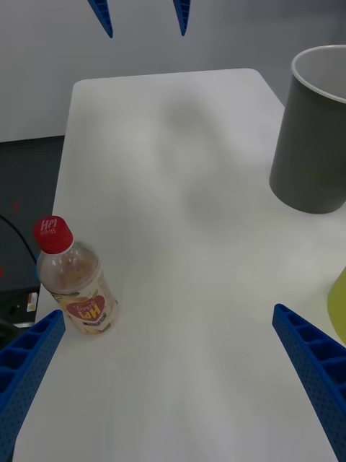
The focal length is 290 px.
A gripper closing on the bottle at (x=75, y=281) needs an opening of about 6.1 cm.
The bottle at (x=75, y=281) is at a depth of 29.1 cm.
